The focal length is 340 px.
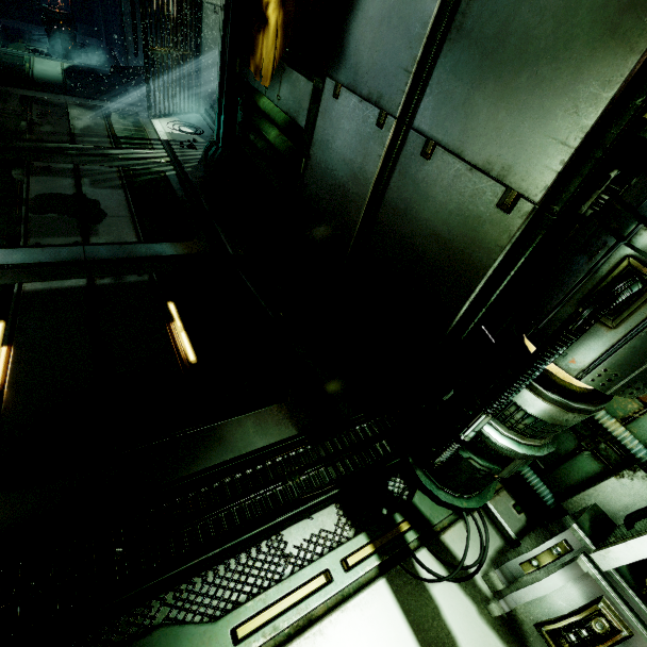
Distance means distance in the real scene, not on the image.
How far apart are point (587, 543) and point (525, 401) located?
1.03m

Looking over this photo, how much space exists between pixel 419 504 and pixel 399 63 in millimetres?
4086

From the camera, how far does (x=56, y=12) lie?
10530 mm

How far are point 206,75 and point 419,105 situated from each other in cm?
926

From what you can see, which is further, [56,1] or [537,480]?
[56,1]

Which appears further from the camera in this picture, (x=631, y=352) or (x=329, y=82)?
(x=329, y=82)

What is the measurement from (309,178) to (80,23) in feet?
48.0

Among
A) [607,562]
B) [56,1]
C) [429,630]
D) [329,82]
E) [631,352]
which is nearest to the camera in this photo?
[631,352]

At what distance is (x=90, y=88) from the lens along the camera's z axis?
941 cm

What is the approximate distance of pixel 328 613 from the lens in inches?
84.0

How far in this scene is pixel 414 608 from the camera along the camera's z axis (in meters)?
2.27

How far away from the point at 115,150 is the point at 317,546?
27.3ft

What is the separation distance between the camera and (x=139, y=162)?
7.12 metres

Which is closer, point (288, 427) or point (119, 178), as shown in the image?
point (288, 427)

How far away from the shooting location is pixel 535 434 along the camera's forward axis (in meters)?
2.14

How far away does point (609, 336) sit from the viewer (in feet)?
5.13

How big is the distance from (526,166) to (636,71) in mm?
715

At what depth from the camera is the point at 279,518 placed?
2408 mm

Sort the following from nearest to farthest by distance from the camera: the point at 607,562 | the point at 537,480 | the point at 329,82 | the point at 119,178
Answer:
the point at 607,562, the point at 537,480, the point at 329,82, the point at 119,178

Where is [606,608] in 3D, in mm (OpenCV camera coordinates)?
(1610, 1619, 1931)

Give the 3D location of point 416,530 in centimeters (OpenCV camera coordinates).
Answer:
(71, 156, 258)

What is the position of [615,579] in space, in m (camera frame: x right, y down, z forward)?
(1.74, 1.52, 2.01)

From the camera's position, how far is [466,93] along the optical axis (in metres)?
2.82
